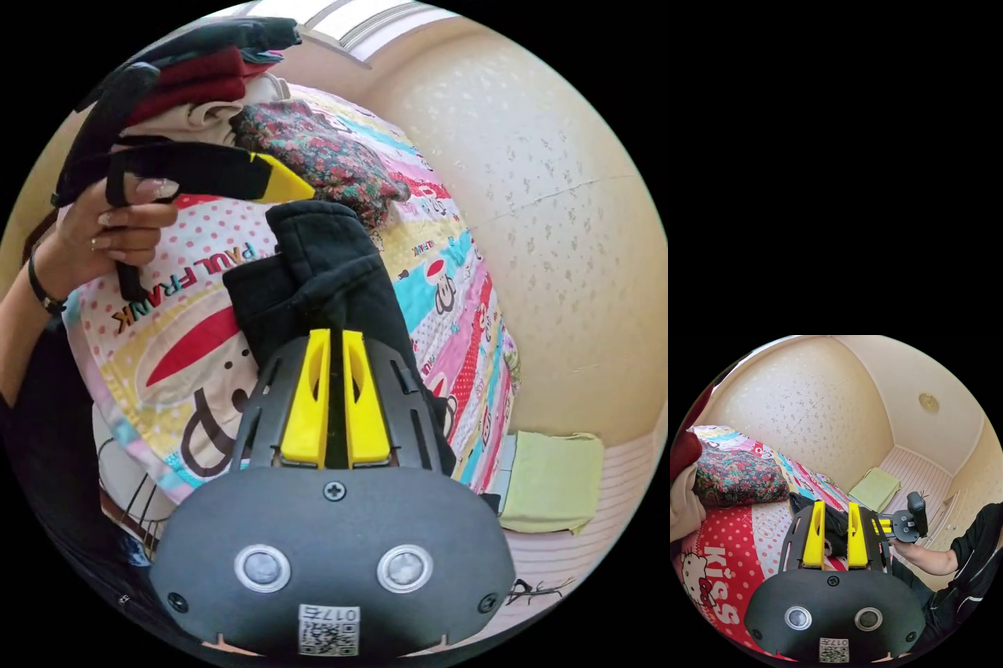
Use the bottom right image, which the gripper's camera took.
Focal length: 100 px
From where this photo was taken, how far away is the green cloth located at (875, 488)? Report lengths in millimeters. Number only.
2662
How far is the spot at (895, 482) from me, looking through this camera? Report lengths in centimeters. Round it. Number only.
250
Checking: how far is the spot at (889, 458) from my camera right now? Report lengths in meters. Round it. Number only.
3.09
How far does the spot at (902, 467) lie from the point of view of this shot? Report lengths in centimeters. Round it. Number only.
286
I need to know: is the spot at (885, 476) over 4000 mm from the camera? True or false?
false
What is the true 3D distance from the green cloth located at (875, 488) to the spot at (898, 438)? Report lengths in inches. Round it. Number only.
86
